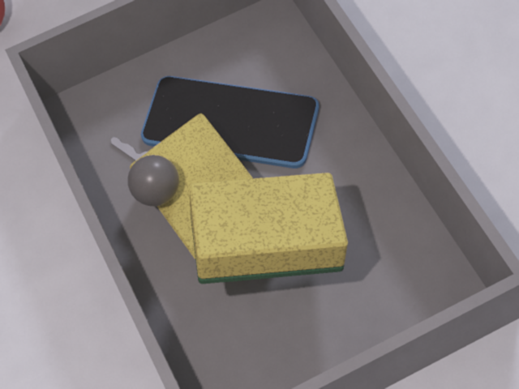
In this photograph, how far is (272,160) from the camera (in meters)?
0.882

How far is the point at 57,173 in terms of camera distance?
0.909 meters

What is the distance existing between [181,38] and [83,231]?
204 mm

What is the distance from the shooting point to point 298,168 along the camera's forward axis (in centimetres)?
88.5

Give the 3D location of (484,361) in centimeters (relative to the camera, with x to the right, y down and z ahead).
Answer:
(16.8, 12.4, 79.4)

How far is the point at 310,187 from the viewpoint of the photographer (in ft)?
2.577

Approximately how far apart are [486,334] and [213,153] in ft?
0.826

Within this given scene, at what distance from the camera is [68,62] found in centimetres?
91.9

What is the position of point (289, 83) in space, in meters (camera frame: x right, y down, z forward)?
(0.026, -0.097, 0.927)

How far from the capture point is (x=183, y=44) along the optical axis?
3.141ft

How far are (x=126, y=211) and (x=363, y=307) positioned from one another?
0.696ft

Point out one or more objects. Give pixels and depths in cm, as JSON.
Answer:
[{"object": "phone", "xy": [237, 118], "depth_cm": 90.5}]

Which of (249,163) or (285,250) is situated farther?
(249,163)

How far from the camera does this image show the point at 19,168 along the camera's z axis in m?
0.915

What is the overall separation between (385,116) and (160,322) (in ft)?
0.800

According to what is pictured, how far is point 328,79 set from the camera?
925 mm

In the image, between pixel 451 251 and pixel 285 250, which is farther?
pixel 451 251

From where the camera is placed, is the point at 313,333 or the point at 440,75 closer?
the point at 313,333
